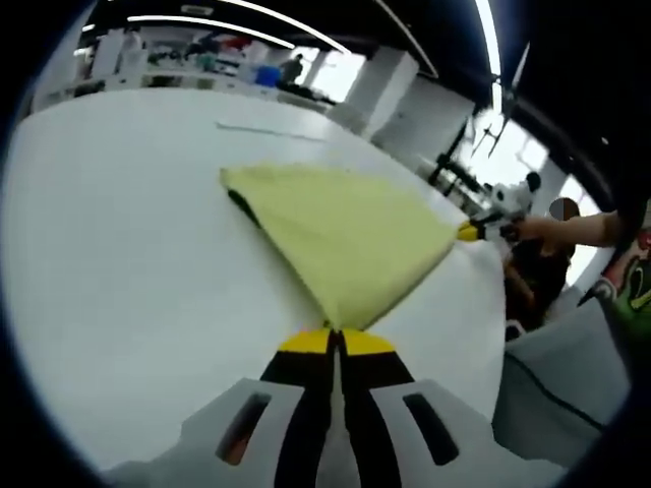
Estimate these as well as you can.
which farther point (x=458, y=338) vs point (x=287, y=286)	Point (x=458, y=338)
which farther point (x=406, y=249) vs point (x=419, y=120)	Point (x=419, y=120)
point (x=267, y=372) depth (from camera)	7 cm
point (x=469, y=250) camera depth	39 cm
